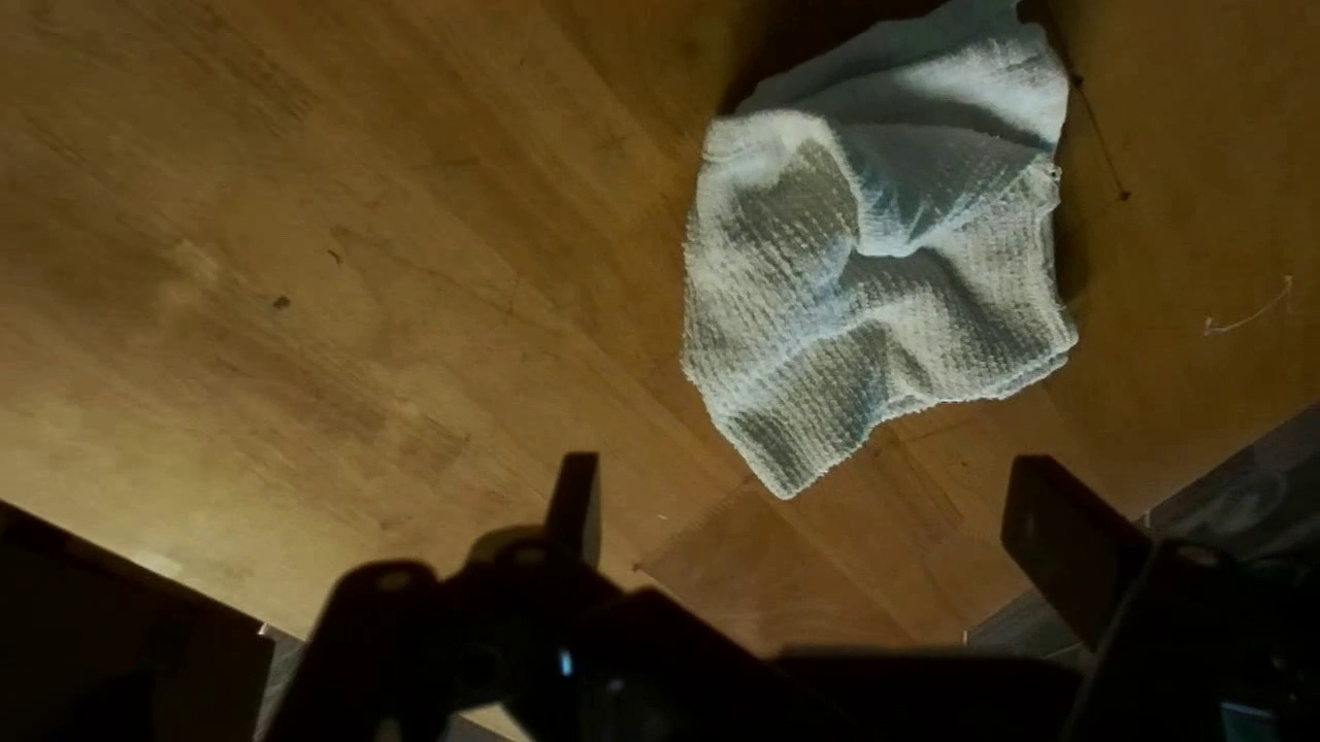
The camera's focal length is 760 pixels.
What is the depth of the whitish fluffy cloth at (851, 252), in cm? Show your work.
Actual span ~ 16.6 cm
Edges: (684, 330), (1051, 160)
Apparent span = sqrt((1051 - 684)**2 + (330 - 160)**2) = 404 px
Depth = focal length * actual span / apparent span = 760 * 16.6 / 404 = 31.2 cm
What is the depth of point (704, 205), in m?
0.272
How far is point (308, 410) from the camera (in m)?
0.326
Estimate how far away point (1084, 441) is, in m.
0.442
